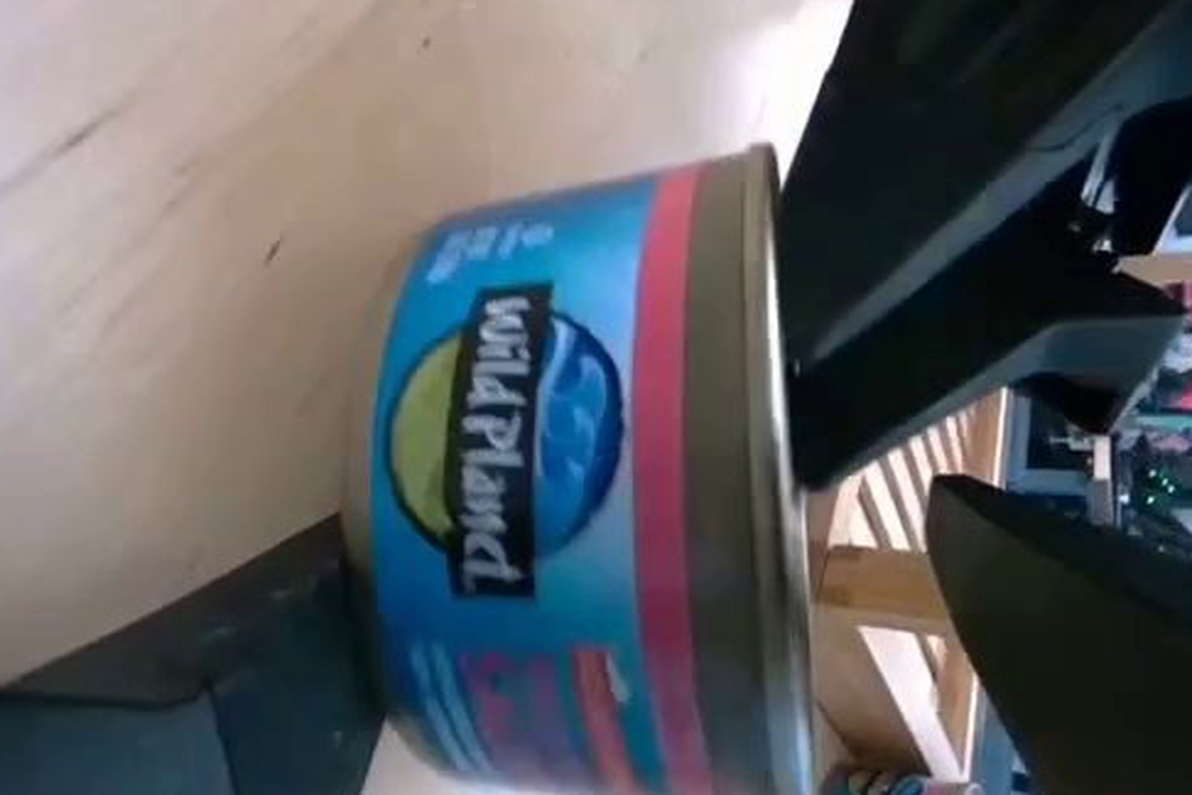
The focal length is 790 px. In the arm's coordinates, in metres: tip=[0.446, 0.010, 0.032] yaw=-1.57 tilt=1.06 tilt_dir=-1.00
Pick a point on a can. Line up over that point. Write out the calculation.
Can: pixel (575, 496)
Spot straight below the gripper: (510, 517)
Gap right in the picture ≈ -0.036 m (measured parallel to the ground, though from here the point appears right of the landing spot)
Gap up in the picture ≈ 0.003 m
Picture right, in the arm's axes = (cos(yaw), sin(yaw)) = (cos(-1.57), sin(-1.57)) = (0.001, -1.000)
Picture up, in the arm's axes = (-sin(yaw), cos(yaw)) = (1.000, 0.001)
Move = gap right * picture right + gap up * picture up = -0.036 * (0.001, -1.000) + 0.003 * (1.000, 0.001) = (0.003, 0.036) m
Goal = tip + move = (0.446, 0.010) + (0.003, 0.036) = (0.449, 0.046) m
Length of the move = sqrt(0.003^2 + 0.036^2) = 0.036 m
Lined up to begin with (within 0.02 m)? 0.036 >= 0.02, so no
